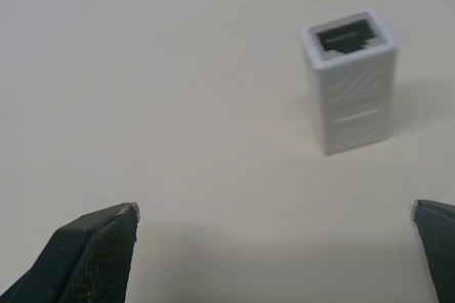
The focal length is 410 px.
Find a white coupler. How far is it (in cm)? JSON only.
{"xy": [348, 81], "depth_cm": 9.5}
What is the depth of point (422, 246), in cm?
9.7
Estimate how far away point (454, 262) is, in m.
0.080
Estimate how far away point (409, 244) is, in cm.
9.8
